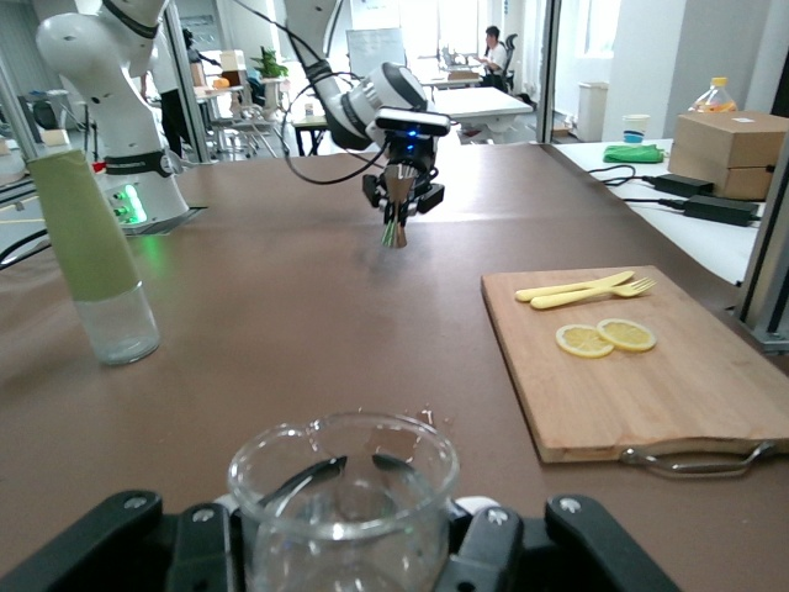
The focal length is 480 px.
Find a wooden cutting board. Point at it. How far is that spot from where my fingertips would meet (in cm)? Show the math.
Where the fingertips would meet: pixel (366, 472), depth ≈ 16.4 cm
Wooden cutting board: pixel (703, 394), depth ≈ 41.7 cm
Ahead = object depth - fingertip depth = 41.7 - 16.4 = 25.3 cm
Right of the fingertips ≈ 28.0 cm
Down from the fingertips ≈ 2.5 cm
Total distance = √(ahead² + right² + down²) = √(25.3² + 28.0² + 2.5²) = 37.8 cm
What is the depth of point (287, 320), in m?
0.621
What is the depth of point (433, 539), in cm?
10.8
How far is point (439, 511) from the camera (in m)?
0.116
